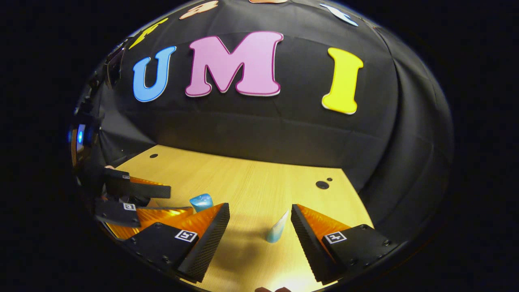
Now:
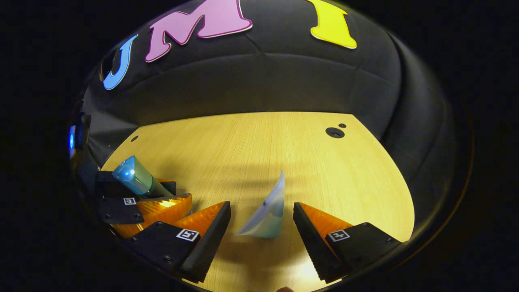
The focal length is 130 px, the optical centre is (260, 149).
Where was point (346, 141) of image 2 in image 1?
[329, 192]
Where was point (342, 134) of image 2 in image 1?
[327, 186]
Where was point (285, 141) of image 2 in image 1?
[285, 189]
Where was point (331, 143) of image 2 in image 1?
[318, 193]
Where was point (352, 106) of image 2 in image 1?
[342, 161]
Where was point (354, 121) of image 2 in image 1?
[340, 176]
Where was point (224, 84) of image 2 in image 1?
[247, 136]
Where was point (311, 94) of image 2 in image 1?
[310, 153]
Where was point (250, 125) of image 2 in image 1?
[261, 173]
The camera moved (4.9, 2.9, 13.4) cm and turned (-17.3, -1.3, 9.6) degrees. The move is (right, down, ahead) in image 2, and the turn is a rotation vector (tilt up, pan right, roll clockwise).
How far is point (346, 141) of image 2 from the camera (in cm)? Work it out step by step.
Match in image 1: (329, 192)
Lens distortion: too large to triangulate
Depth by eye ≈ 29.4 cm
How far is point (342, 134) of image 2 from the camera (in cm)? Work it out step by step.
Match in image 1: (327, 186)
Lens distortion: too large to triangulate
Depth by eye ≈ 31.3 cm
